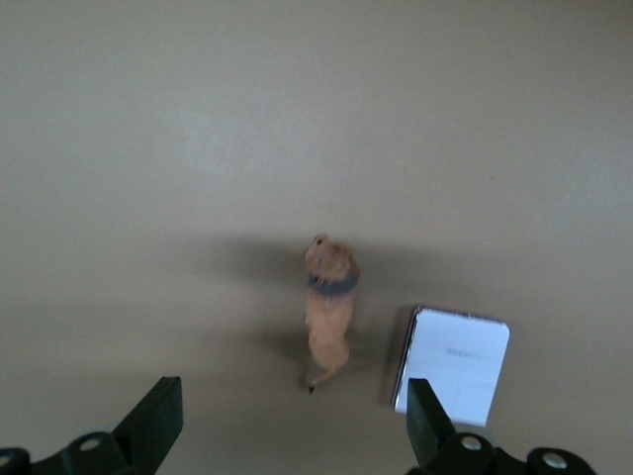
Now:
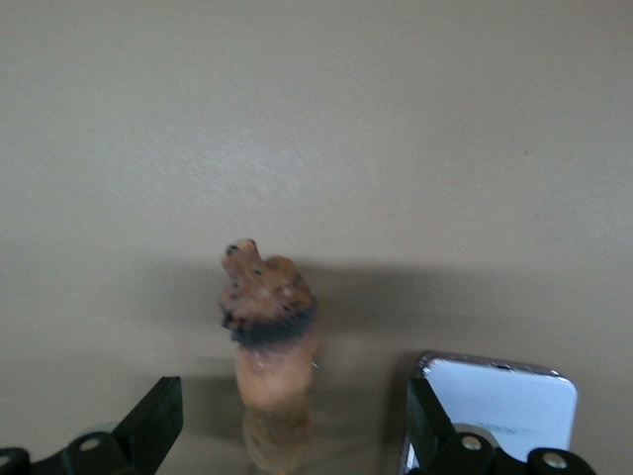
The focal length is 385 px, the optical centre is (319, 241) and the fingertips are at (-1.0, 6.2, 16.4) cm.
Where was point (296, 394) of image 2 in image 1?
[343, 324]
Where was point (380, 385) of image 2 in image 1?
[387, 325]
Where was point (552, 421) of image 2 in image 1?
[493, 348]
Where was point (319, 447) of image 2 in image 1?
[346, 364]
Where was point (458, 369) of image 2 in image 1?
[438, 317]
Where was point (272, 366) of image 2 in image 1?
[333, 308]
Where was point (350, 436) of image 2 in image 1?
[366, 357]
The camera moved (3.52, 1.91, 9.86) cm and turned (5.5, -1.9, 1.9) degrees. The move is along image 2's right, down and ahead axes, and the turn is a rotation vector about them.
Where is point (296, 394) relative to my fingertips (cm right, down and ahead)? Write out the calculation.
Same point in image 1: (343, 324)
Lens distortion: small
Without the rotation = (343, 324) rotated by (-5.5, 1.9, -1.9) degrees = (360, 363)
Parallax in x = 360 − 296 = 64 px
Pixels from centre = 360 − 319 = 41 px
Depth = (focal length × move right − pixels from centre × move ahead) / parallax = (385 × 3.52 − 41 × 9.86) / 64 = (1355.2 − 404.26) / 64 = 950.94 / 64 = 14.9 cm
Right of the camera = (x − centre x) × depth / focal length = (296 − 319) × 14.9 / 385 = -0.9 cm
Down from the camera = (y − centre y) × depth / focal length = (394 − 241) × 14.9 / 385 = 5.9 cm
From the fingertips = (right, down, depth) − fingertips = (-0.9, 5.9, 14.9) − (-1.0, 6.2, 16.4) = (0.1, -0.3, -1.5) cm
Would the fingertips close on that exact spot? yes
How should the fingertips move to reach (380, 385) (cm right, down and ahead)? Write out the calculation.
Same point in image 1: (387, 325)
Lens distortion: small
Without the rotation = (387, 325) rotated by (-5.5, 1.9, -1.9) degrees = (406, 363)
Parallax in x = 406 − 380 = 26 px
Pixels from centre = 406 − 319 = 87 px
Depth = (focal length × move right − pixels from centre × move ahead) / parallax = (385 × 3.52 − 87 × 9.86) / 26 = (1355.2 − 857.82) / 26 = 497.38 / 26 = 19.1 cm
Right of the camera = (x − centre x) × depth / focal length = (380 − 319) × 19.1 / 385 = 3.0 cm
Down from the camera = (y − centre y) × depth / focal length = (385 − 241) × 19.1 / 385 = 7.1 cm
From the fingertips = (right, down, depth) − fingertips = (3.0, 7.1, 19.1) − (-1.0, 6.2, 16.4) = (4.0, 0.9, 2.7) cm
Would the fingertips close on that exact spot? no
